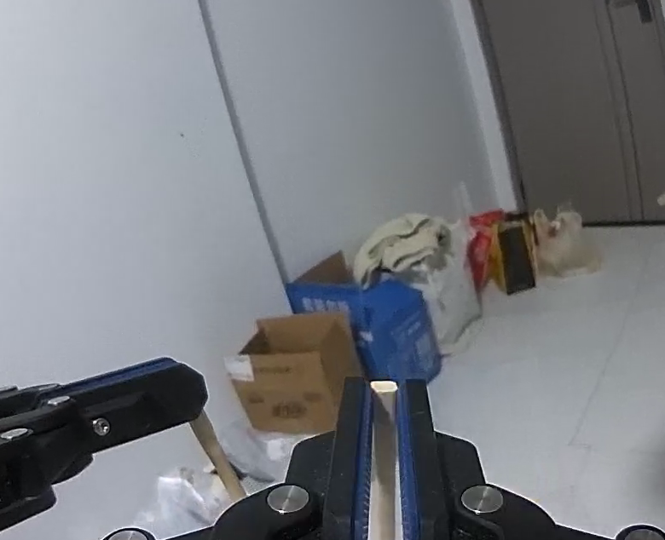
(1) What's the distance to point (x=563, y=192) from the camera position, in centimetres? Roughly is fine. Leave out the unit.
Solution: 226
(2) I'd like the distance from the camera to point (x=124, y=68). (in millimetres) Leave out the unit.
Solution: 1050
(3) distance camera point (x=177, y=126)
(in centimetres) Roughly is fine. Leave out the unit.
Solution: 116
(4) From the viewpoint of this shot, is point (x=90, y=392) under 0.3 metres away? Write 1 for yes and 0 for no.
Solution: 1
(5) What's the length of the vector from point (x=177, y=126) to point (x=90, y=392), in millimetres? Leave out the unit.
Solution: 1131
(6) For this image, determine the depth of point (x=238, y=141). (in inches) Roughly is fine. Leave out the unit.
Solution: 51
